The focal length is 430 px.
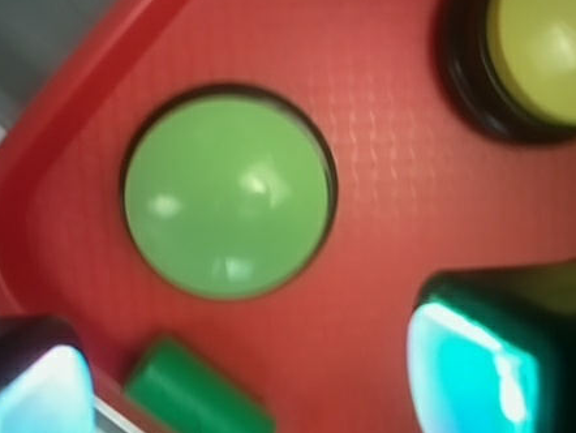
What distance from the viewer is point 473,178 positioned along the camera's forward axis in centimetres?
18.7

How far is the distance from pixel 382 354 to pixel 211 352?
0.075 m

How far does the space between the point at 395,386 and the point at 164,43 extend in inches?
7.00

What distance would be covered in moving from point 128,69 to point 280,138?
0.072 metres

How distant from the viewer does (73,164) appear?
167 mm

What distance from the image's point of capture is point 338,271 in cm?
18.7

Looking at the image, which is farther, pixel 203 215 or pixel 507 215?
pixel 507 215

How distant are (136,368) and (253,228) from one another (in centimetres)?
7.5

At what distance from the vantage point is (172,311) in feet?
0.593

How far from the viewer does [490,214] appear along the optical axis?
0.191m

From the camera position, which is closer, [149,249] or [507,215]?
[149,249]

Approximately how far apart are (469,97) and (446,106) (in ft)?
0.039

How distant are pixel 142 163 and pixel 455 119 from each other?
0.129 metres

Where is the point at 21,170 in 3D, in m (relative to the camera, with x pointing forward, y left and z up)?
(0.155, 0.102, 0.017)

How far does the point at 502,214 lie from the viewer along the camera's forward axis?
0.192 m

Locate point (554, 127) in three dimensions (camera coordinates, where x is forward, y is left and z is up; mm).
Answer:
(163, -102, 34)

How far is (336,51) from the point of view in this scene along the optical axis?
0.172 m

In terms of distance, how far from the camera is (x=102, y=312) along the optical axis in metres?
0.177

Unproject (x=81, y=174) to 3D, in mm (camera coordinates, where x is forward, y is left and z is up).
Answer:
(168, 84, 17)

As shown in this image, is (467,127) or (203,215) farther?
(467,127)

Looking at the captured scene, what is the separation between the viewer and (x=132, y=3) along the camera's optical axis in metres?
0.148
